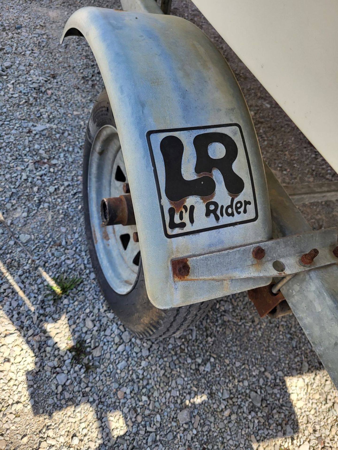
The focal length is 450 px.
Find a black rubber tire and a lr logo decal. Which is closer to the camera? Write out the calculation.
Black rubber tire: at (137, 297), depth ≈ 83.6 cm
Lr logo decal: at (202, 178), depth ≈ 68.1 cm
Comparison: 68.1 < 83.6
Closer: lr logo decal
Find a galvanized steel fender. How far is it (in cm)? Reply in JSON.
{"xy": [191, 117], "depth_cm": 68.7}
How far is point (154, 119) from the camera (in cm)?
67.0
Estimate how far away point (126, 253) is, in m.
1.039
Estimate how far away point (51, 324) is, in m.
1.043
